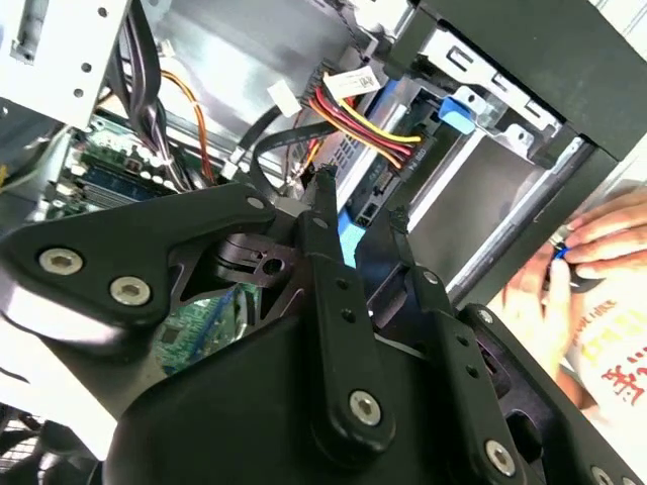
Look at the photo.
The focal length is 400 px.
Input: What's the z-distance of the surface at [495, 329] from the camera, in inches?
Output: Estimated at 4.4 inches.
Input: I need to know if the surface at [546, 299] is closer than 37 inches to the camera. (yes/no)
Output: Yes
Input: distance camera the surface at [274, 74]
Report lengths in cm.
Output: It's roughly 30.2 centimeters from the lens.
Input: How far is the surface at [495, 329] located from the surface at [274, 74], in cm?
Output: I'd say 25.7 centimeters.
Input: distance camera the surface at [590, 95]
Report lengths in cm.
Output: Approximately 17.1 centimeters.
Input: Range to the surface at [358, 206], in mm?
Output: I'd say 207 millimeters.
